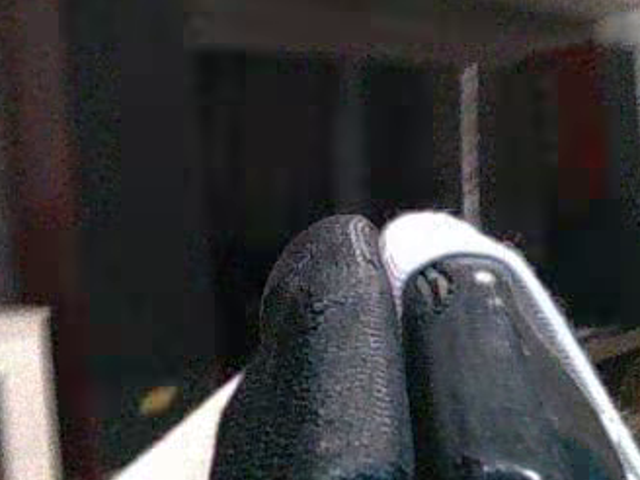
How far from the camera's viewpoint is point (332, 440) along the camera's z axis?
0.060 metres

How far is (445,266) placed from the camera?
0.079m

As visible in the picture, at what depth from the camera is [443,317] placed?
73 mm

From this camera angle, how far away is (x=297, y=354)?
0.068m

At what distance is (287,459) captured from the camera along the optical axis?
0.200 feet

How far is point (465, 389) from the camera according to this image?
6.5cm

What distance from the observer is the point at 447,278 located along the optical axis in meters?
0.077

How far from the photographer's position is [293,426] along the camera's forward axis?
2.47 inches

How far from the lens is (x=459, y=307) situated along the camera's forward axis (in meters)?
0.073
